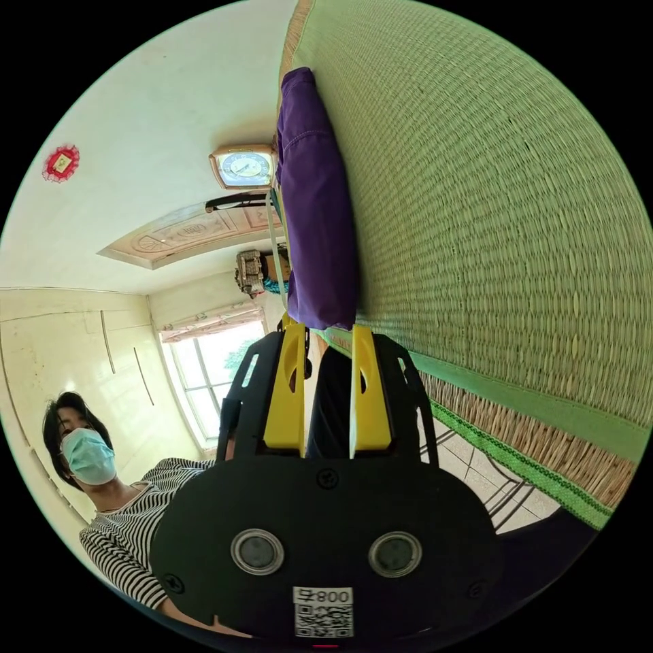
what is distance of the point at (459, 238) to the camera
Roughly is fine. That's 10 centimetres.
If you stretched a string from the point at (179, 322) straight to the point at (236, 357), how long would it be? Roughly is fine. roughly 129 centimetres
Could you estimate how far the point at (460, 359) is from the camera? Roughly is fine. 12 centimetres or so.
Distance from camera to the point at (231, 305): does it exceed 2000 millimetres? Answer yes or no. Yes.
